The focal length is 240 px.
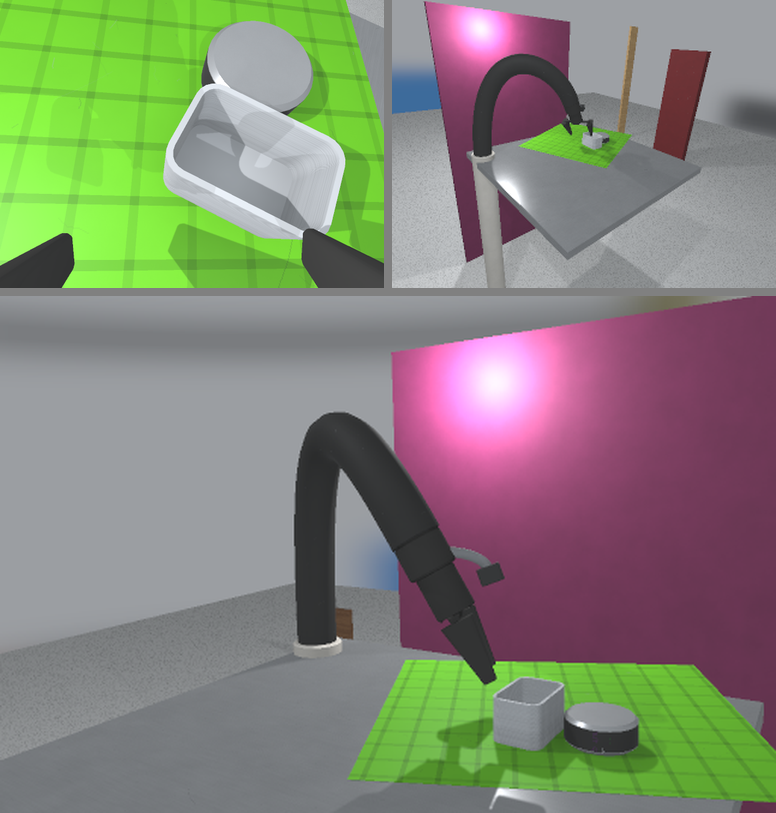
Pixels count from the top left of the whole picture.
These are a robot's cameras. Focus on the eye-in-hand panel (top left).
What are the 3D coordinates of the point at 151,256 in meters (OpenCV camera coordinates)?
(-0.026, 0.074, 0.160)

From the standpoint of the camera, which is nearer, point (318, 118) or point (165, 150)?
point (165, 150)

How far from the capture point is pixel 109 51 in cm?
21.1

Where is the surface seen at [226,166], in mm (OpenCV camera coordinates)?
(27, 17, 186)

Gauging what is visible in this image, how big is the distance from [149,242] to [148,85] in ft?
0.404

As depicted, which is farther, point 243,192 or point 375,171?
point 375,171

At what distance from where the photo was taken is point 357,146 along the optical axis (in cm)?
21.2

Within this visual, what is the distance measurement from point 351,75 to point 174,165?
215mm

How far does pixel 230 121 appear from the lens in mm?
173

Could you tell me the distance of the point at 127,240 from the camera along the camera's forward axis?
6.36 inches

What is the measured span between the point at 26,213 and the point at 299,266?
0.189 meters

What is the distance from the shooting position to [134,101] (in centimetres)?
19.8

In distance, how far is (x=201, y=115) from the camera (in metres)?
0.178

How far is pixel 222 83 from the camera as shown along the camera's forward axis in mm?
175

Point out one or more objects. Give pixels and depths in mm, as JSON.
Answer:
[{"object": "bin", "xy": [254, 165], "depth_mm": 189}, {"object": "can", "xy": [259, 64], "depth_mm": 184}]

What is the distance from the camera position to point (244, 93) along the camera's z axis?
17.3 centimetres

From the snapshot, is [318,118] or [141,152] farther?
[318,118]

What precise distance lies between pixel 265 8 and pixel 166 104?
157 millimetres
